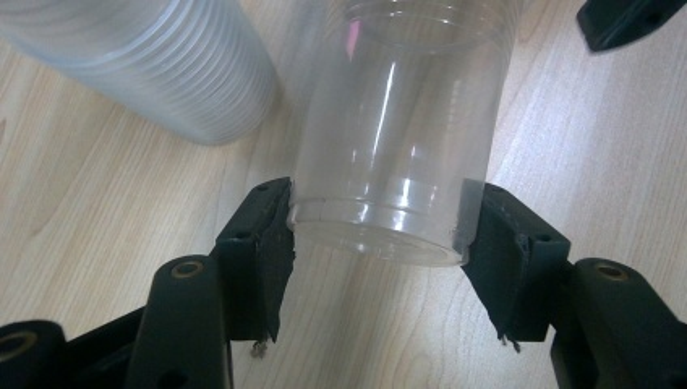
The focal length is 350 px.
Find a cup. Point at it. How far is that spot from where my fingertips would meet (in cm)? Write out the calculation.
Where the fingertips would meet: at (373, 218), depth: about 11.4 cm
Cup: at (413, 59), depth: about 8.0 cm
Ahead = object depth - fingertip depth = 8.0 - 11.4 = -3.4 cm
Right of the fingertips: about 0.6 cm
Down from the fingertips: about -3.8 cm
Straight-line distance = sqrt(ahead^2 + right^2 + down^2) = sqrt((-3.4)^2 + 0.6^2 + (-3.8)^2) = 5.1 cm
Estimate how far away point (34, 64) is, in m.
0.22
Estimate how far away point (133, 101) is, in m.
0.14
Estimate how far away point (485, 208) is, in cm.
8.9
